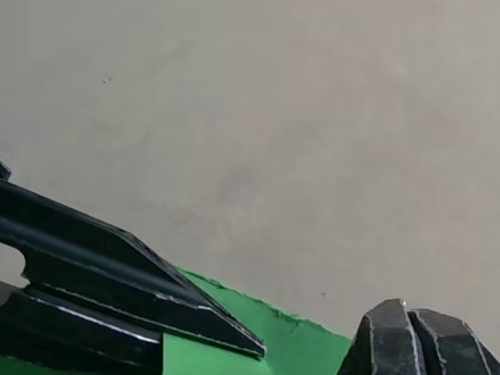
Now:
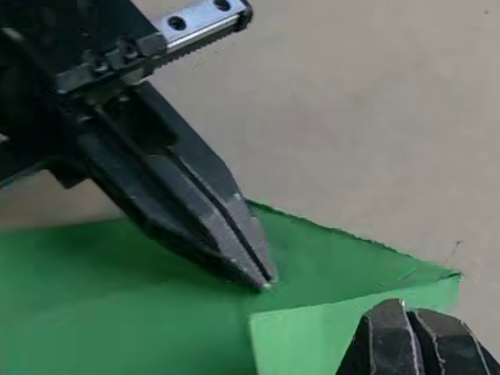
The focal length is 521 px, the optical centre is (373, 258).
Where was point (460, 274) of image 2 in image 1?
hidden
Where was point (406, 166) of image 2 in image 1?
[367, 210]
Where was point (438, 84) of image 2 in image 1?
[396, 91]
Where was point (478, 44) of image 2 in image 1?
[439, 32]
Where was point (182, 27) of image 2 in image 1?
moved
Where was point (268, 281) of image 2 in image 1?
moved
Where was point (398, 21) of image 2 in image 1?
[338, 16]
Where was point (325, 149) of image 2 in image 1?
[261, 200]
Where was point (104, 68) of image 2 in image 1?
out of view
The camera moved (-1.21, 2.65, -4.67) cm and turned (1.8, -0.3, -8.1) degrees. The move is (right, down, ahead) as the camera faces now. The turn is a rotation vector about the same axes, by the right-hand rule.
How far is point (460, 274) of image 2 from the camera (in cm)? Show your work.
Match in image 1: hidden, so can't triangulate
Estimated depth: about 17.1 cm
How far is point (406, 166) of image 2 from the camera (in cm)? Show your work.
Match in image 1: (367, 210)
Lens distortion: small
Without the rotation = (367, 210) rotated by (-1.8, 0.3, 8.1) degrees = (375, 226)
Disparity in y = 226 - 166 = 60 px
Pixels from centre = 226 - 258 = -32 px
Depth = (focal length * move down - pixels from centre * move ahead) / disparity = (521 * 2.65 - (-32) * (-4.67)) / 60 = (1380.65 - 149.44) / 60 = 1231.21 / 60 = 20.5 cm
